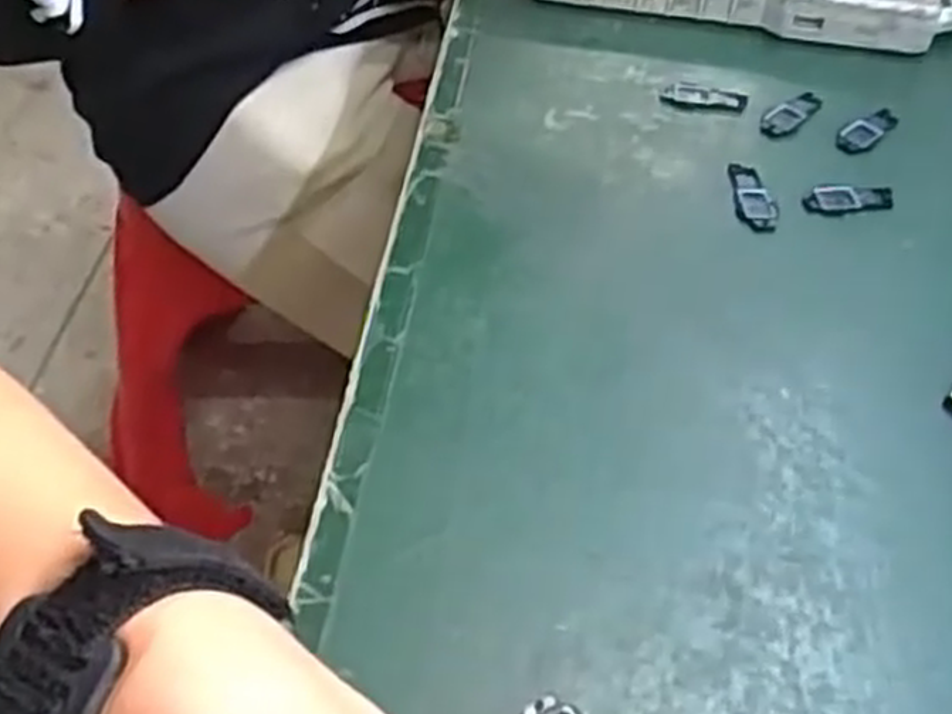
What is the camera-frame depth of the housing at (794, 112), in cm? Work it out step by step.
Edges: (759, 132), (821, 101)
Actual size parallel to the image plane ~ 3.2 cm
Size in pixels = sqrt((821 - 759)**2 + (132 - 101)**2) = 69 px
Focal length ~ 1120 px
Depth = focal length * actual size / size in pixels = 1120 * 3.2 / 69 = 51.9 cm
